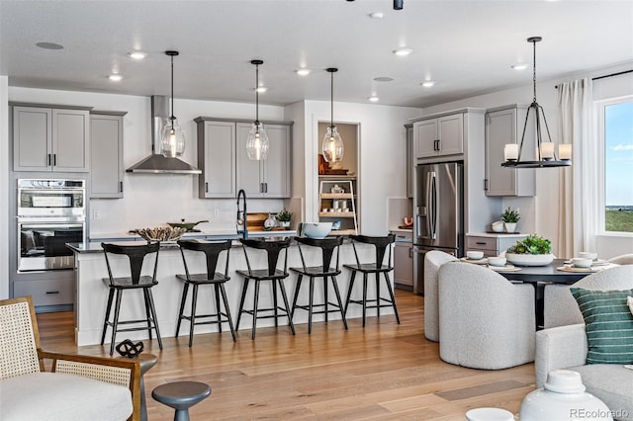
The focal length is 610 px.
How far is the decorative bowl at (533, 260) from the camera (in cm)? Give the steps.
Edge pixels: (506, 258), (554, 258)
Physical size: about 38.1 cm
Size in pixels = 554 - 506 = 48 px
Distance = focal length * physical size / size in pixels = 610 * 38.1 / 48 = 484.2 cm
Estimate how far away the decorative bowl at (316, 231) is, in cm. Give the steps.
Edge pixels: (303, 230), (331, 230)
Physical size: about 28.3 cm
Size in pixels = 331 - 303 = 28 px
Distance = focal length * physical size / size in pixels = 610 * 28.3 / 28 = 616.5 cm
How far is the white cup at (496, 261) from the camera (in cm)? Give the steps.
Edge pixels: (487, 261), (506, 261)
Physical size: about 14.9 cm
Size in pixels = 506 - 487 = 19 px
Distance = focal length * physical size / size in pixels = 610 * 14.9 / 19 = 478.4 cm
